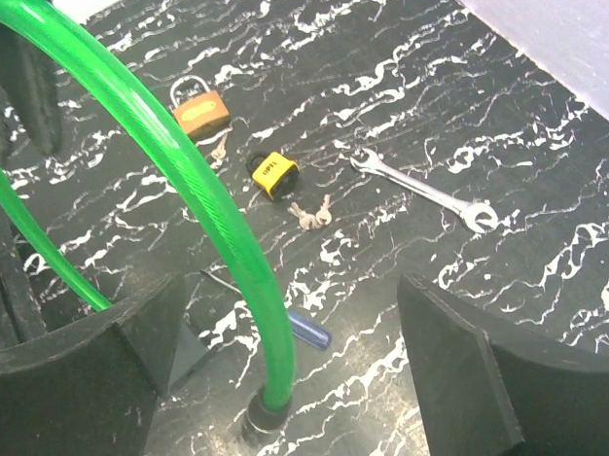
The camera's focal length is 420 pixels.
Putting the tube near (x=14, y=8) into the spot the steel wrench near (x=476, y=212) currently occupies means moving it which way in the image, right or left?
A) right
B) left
A
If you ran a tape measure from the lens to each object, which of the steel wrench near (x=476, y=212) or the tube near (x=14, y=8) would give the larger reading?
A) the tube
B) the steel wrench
B
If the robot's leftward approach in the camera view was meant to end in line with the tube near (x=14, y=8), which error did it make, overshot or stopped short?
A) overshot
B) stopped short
B
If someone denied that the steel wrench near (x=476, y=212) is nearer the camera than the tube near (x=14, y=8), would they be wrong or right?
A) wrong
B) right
B
